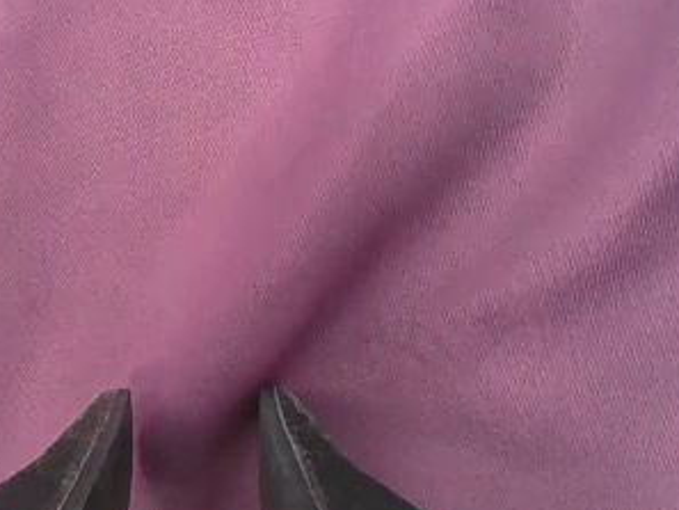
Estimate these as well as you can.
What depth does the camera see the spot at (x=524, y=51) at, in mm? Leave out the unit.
140

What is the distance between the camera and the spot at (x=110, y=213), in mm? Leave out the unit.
151

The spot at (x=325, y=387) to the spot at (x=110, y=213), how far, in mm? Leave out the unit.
47

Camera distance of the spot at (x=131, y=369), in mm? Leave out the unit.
154

